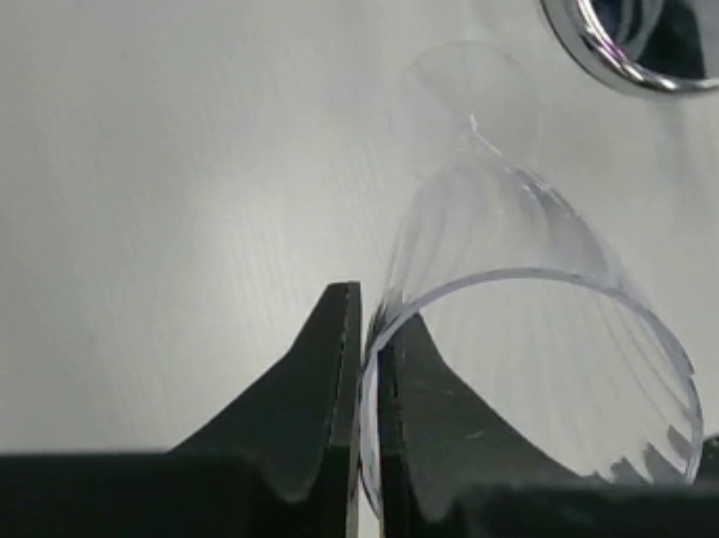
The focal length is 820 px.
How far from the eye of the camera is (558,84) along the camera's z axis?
0.401m

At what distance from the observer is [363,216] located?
0.399 metres

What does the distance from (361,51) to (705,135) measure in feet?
0.618

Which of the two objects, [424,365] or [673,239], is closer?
[424,365]

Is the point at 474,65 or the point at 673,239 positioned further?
the point at 673,239

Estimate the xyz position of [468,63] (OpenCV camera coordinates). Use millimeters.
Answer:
(53, -99, 390)

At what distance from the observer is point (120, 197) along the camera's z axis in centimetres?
37.5

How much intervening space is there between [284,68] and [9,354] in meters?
0.185

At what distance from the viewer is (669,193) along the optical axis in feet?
1.401

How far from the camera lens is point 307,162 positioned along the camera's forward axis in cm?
38.7

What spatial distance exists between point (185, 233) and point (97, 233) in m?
0.040

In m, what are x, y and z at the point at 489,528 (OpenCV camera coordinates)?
(0.005, 0.010, 0.034)

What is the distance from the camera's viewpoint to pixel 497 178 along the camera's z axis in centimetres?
40.2

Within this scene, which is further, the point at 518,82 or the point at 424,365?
the point at 518,82

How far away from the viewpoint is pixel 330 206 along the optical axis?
0.394 metres

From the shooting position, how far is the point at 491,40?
38.9 centimetres

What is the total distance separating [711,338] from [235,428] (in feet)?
1.382

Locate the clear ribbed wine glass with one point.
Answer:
(520,312)
